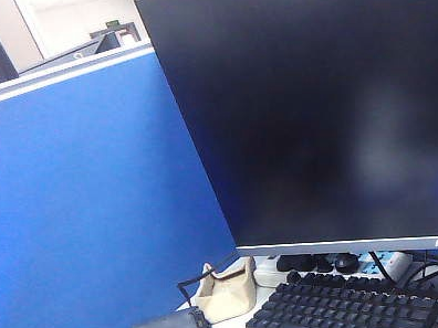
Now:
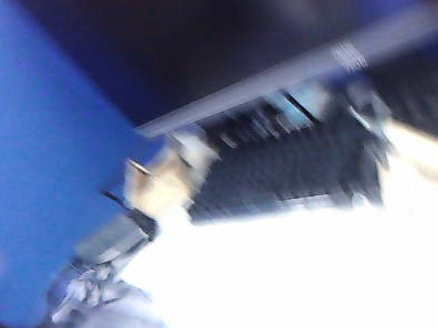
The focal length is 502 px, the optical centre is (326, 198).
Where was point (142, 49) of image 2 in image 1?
[271, 184]
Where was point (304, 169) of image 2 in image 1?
[373, 327]
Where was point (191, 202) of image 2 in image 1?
[251, 317]
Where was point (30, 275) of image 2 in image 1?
out of view
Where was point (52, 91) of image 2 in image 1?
[166, 183]
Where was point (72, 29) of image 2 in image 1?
[222, 152]
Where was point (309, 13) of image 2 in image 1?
[423, 202]
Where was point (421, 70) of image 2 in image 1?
out of view
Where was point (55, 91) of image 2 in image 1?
[168, 184]
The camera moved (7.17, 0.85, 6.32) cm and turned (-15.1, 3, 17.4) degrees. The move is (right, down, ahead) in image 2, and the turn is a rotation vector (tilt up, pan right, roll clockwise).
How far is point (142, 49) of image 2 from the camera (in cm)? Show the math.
Match in image 1: (271, 184)
Lens distortion: small
With the camera's turn undone = (271, 184) rotated by (15.1, -3, -17.4) degrees = (219, 71)
Disparity in x = 219 − 142 = 77 px
Pixels from centre = 219 − 326 = -107 px
Depth = (focal length × move right − pixels from centre × move ahead) / disparity = (502 × 7.17 − (-107) × 6.32) / 77 = (3599.34 − (-676.24)) / 77 = 4275.58 / 77 = 55.5 cm
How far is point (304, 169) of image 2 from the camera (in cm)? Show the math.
Match in image 1: (373, 327)
Lens distortion: small
With the camera's turn undone = (373, 327) rotated by (15.1, -3, -17.4) degrees = (361, 178)
Disparity in x = 361 − 304 = 57 px
Pixels from centre = 361 − 326 = 35 px
Depth = (focal length × move right − pixels from centre × move ahead) / disparity = (502 × 7.17 − 35 × 6.32) / 57 = (3599.34 − 221.2) / 57 = 3378.14 / 57 = 59.3 cm
